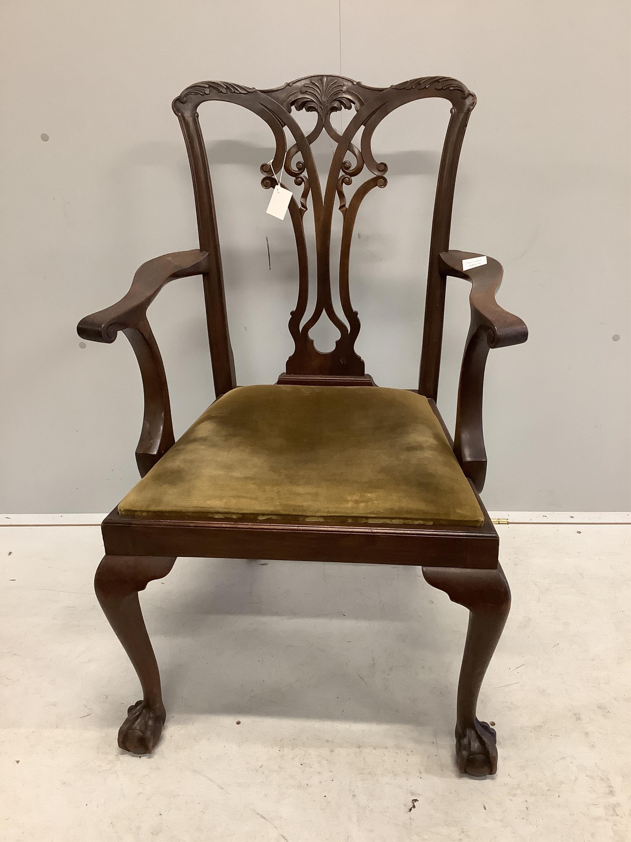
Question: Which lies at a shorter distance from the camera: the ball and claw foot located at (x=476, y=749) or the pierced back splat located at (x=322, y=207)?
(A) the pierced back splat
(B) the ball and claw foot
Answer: (B)

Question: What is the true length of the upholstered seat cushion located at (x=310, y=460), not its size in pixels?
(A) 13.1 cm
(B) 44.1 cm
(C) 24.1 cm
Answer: (B)

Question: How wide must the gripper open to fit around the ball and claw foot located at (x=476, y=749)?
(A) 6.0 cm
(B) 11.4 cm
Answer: (A)

